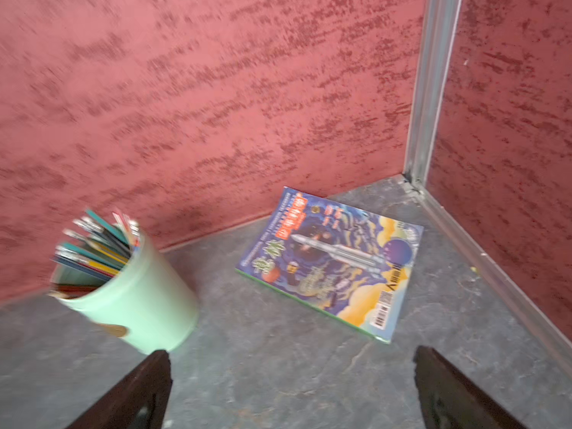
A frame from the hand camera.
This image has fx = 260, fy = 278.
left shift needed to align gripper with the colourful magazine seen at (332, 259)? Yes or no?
No.
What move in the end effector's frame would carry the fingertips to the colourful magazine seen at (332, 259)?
6.7 centimetres right / 15.3 centimetres down / 28.1 centimetres forward.
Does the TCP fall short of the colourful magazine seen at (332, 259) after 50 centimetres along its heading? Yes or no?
No.
